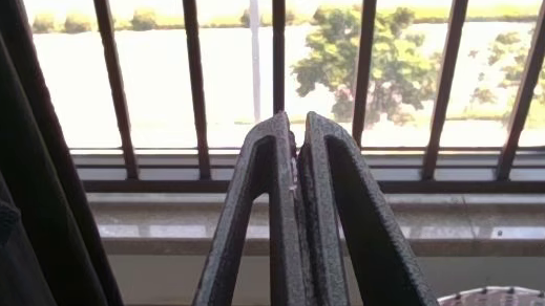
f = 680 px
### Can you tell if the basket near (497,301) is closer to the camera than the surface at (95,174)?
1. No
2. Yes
2.

